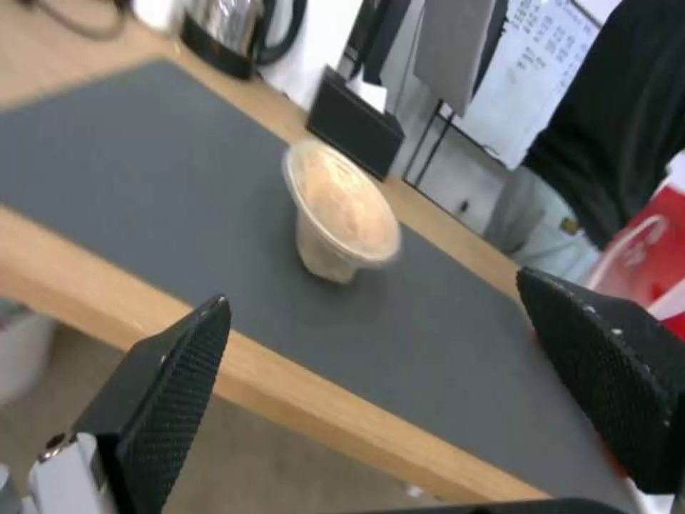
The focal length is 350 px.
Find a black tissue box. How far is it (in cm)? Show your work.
Location: (369, 136)
Edges: (316, 96), (396, 152)
Size in pixels = sqrt((396 - 316)**2 + (152 - 96)**2) = 98 px
True size ~ 19.4 cm
Distance = focal length * true size / size in pixels = 350 * 19.4 / 98 = 69.3 cm
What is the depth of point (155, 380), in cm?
7.8
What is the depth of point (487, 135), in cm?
277.8
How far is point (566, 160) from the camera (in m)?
1.089
